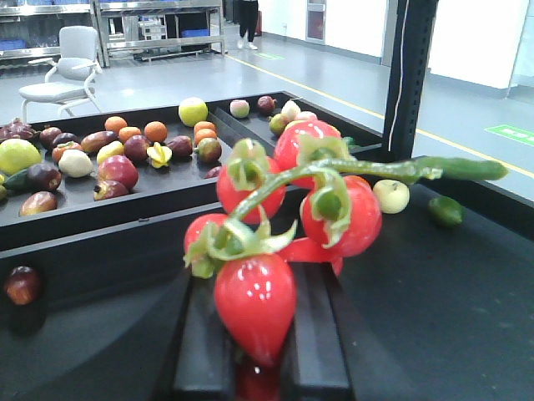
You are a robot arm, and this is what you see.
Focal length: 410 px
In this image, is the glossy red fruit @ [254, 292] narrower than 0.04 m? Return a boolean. true
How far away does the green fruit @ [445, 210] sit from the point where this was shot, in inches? 35.5 in
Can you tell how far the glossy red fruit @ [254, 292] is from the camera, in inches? 3.5 in
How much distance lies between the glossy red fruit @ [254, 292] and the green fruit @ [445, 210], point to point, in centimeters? 91.2 cm
